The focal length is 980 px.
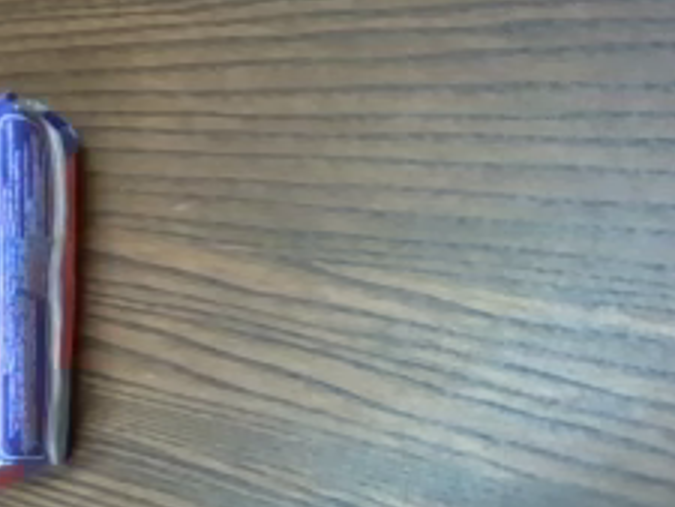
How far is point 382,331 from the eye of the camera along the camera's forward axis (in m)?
0.318

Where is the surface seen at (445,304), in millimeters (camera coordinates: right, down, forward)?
(32, 16, 317)

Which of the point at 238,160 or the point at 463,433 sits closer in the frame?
the point at 463,433

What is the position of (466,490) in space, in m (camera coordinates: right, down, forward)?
(0.037, 0.071, 0.303)

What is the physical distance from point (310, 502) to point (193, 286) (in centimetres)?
8.2

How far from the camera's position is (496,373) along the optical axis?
0.310 metres

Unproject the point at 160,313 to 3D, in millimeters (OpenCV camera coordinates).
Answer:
(-61, 20, 332)

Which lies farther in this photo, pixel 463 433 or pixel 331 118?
pixel 331 118

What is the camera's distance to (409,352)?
31.5 cm

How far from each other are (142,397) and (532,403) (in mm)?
124

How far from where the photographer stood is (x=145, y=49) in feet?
1.166

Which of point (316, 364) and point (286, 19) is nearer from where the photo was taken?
point (316, 364)

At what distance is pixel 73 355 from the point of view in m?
0.334

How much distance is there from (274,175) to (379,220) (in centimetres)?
3.9

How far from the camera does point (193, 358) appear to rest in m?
0.326

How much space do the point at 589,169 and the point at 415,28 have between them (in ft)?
0.237

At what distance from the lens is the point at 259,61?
1.135ft

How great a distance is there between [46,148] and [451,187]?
0.424ft

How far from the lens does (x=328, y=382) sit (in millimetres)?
317

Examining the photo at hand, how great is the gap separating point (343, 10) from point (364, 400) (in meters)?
0.132

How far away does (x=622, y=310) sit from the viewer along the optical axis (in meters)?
0.308
